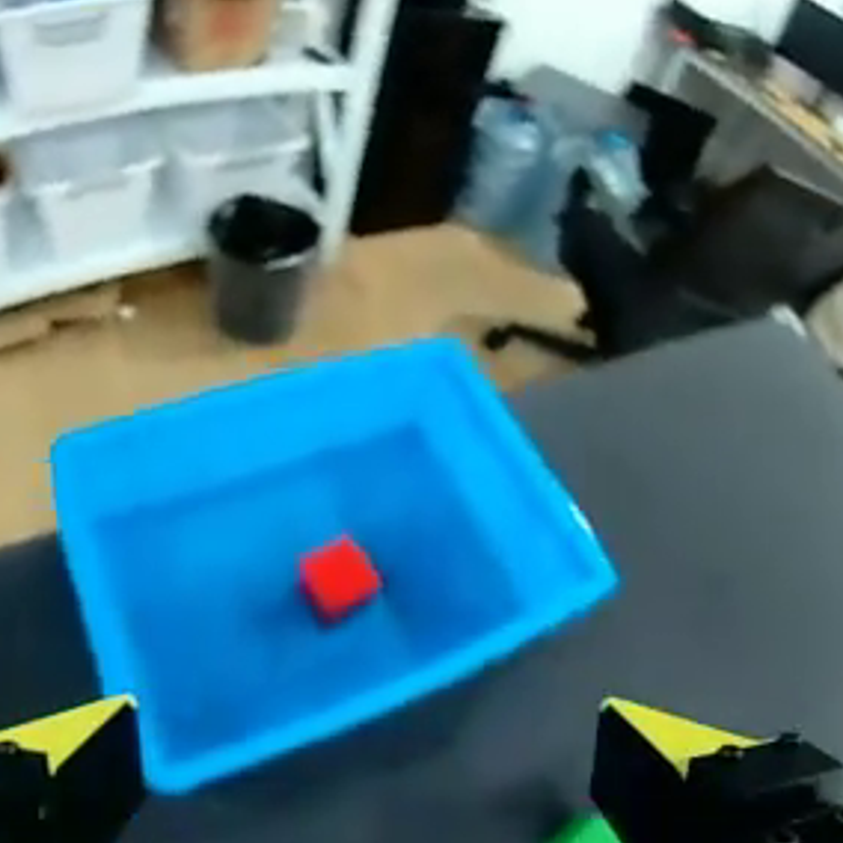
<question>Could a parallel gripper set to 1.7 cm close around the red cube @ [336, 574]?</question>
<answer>No</answer>
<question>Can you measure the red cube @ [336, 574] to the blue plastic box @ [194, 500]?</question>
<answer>9.7 cm</answer>
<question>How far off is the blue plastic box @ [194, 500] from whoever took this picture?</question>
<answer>34.0 cm</answer>
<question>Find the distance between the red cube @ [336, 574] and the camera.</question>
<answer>30.0 cm</answer>
